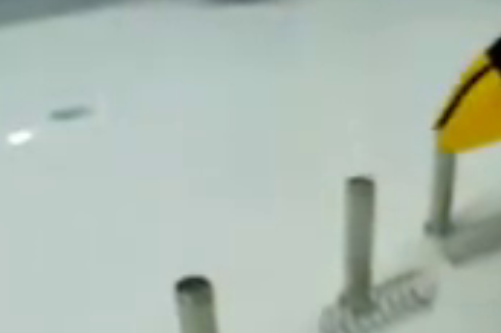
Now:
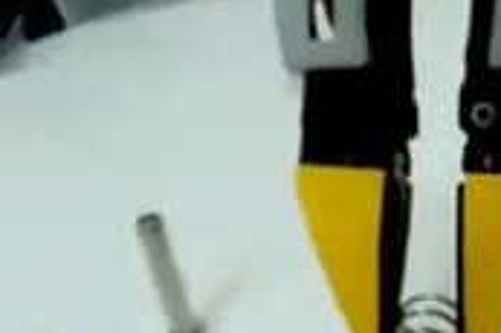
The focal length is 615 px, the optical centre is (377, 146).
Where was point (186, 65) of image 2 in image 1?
[434, 42]
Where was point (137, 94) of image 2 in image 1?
[389, 54]
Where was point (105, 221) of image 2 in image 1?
[364, 142]
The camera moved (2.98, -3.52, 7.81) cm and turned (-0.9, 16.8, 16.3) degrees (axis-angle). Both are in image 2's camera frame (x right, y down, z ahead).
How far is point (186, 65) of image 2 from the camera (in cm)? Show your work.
In image 1: (434, 42)
Lens distortion: too large to triangulate
Depth: about 71.5 cm
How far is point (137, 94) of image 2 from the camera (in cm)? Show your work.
In image 1: (389, 54)
Lens distortion: too large to triangulate
Depth: about 62.8 cm
